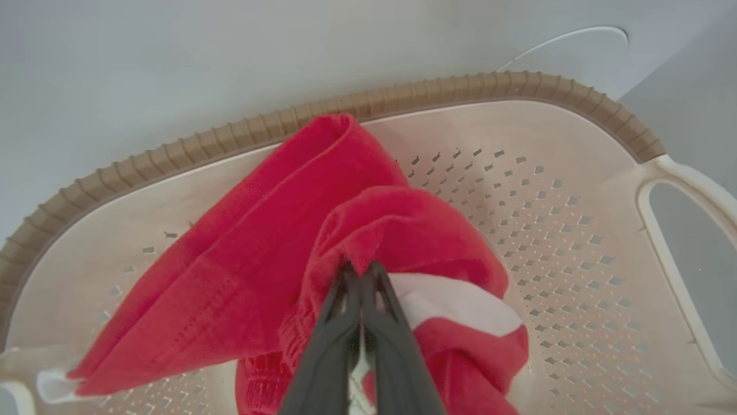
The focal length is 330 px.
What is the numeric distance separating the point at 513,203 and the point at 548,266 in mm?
42

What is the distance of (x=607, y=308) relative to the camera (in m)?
0.162

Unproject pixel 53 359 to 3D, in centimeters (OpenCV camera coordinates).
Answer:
(-15.1, 7.3, 15.3)

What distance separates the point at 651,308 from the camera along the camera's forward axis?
0.465 ft

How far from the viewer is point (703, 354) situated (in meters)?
0.126

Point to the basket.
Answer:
(549, 87)

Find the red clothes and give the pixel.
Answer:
(318, 248)

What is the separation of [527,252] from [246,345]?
0.159 metres

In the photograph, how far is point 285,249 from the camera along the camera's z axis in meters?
0.137

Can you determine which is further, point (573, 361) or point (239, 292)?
point (573, 361)

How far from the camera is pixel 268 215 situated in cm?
13.5

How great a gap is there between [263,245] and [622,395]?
18.7cm

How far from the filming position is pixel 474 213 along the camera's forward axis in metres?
0.206

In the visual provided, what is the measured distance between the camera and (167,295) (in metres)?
0.131

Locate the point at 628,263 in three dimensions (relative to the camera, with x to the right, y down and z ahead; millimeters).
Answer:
(118, 25, 148)

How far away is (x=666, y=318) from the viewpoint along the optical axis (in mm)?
137

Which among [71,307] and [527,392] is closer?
[71,307]

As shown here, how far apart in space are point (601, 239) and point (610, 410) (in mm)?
90
